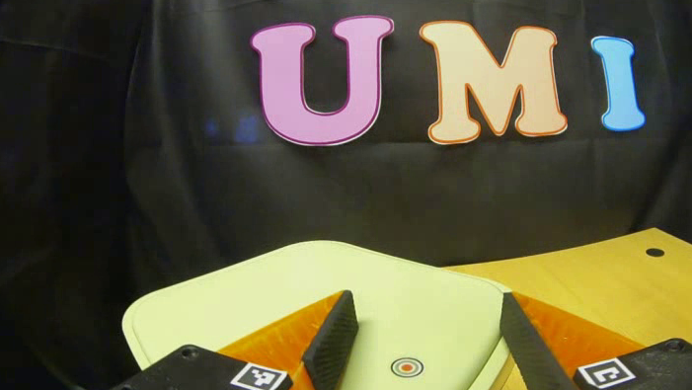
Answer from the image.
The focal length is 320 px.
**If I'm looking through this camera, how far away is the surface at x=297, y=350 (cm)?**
10.3 centimeters

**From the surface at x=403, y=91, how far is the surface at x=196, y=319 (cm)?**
57.3 centimeters

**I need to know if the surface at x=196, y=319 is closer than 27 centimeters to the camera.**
yes

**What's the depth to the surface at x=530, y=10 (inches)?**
20.4 inches

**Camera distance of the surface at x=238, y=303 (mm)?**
195 millimeters

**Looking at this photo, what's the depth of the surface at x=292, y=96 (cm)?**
61.1 centimeters

